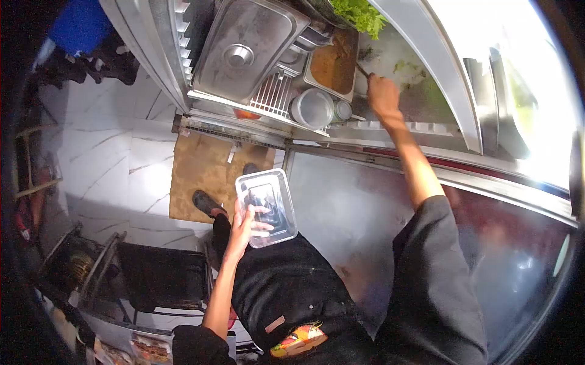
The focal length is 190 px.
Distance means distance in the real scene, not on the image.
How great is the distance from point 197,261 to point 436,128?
1.322 m

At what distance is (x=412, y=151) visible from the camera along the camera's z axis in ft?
0.982

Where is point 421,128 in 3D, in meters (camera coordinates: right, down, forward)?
(0.285, -0.112, 0.352)

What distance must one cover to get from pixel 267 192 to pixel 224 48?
35.5cm

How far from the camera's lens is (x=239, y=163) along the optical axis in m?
1.145

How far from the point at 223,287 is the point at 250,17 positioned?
0.541 m

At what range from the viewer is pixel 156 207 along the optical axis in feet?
3.091

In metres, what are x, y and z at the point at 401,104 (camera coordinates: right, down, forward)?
(0.266, -0.187, 0.403)

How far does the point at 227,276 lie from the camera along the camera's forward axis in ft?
1.107

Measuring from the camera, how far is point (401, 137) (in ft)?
1.026

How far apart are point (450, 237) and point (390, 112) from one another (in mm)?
264

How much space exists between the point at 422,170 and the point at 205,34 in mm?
493

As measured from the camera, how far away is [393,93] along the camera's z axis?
1.108 ft

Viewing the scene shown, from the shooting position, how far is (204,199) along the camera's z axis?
3.421 ft

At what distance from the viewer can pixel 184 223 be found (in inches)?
40.42

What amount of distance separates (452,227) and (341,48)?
585 mm

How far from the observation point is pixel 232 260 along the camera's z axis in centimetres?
34.9

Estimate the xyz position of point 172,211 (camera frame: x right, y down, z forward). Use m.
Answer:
(-0.804, 0.217, 0.989)
